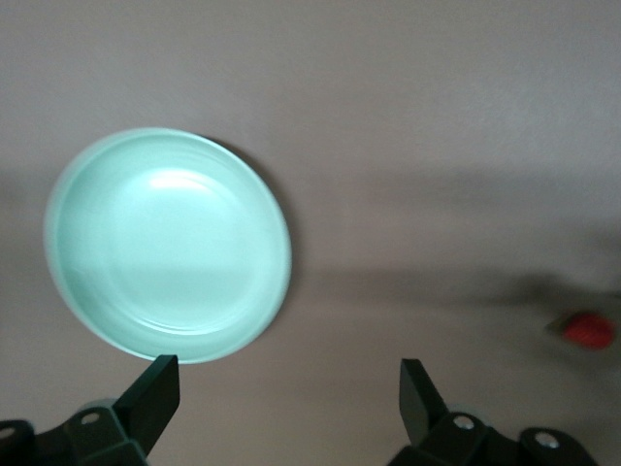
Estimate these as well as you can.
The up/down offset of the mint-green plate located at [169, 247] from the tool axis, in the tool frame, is 4cm up.
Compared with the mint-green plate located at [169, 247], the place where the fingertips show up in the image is lower.
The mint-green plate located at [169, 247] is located 21cm from the end effector's fingertips.
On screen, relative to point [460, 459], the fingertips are higher.
